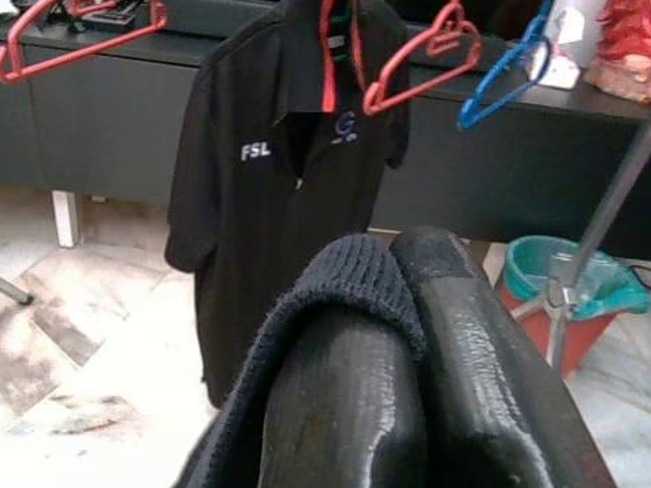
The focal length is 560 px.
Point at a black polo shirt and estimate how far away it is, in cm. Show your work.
Position in the image: (283, 156)
Opposite edges: (182, 269), (394, 14)
Size in pixels = sqrt((394 - 182)**2 + (269 - 14)**2) = 332 px
Physical size ~ 43.4 cm
Distance = focal length * physical size / size in pixels = 560 * 43.4 / 332 = 73.2 cm
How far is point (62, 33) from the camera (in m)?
1.080
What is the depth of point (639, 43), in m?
1.228
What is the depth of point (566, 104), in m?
1.143
